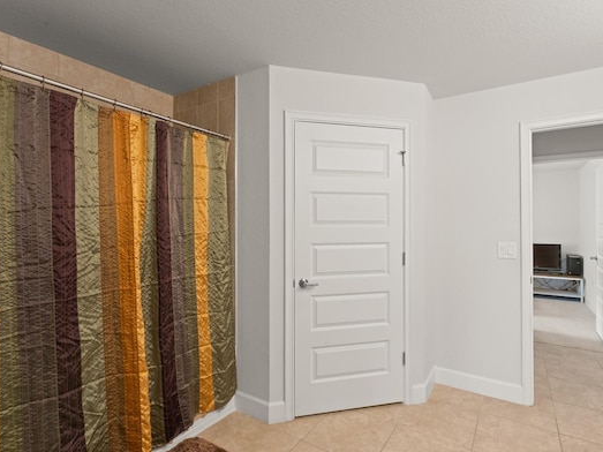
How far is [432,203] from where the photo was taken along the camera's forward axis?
2859 mm

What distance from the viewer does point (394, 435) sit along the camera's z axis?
7.30 feet

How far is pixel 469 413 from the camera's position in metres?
2.43

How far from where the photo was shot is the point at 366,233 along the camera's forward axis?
253 cm

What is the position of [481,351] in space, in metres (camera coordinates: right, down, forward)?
(1.38, 0.95, 2.72)

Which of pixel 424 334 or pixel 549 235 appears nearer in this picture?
pixel 424 334

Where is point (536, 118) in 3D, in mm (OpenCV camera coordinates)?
(1671, -765, 2508)

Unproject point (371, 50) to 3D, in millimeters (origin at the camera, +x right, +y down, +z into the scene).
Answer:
(418, -1036, 2151)

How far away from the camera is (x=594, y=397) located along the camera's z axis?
2.57m

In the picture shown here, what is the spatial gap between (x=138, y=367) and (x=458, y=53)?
8.32 feet

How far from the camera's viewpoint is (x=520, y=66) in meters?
2.32

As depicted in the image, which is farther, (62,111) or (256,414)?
(256,414)

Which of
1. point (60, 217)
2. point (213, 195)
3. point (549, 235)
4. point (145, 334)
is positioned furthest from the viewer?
point (549, 235)

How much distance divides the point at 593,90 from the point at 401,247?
1.64 meters

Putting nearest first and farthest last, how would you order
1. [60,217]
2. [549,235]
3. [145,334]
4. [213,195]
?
[60,217] → [145,334] → [213,195] → [549,235]

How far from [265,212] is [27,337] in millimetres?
1358

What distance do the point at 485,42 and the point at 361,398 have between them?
94.1 inches

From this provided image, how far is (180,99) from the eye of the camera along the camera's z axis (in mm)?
2970

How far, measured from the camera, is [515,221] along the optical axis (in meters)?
2.59

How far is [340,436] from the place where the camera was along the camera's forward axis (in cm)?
224

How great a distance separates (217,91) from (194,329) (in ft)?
5.45

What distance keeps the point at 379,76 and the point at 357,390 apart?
2.18 m

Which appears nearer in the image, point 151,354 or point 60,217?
point 60,217
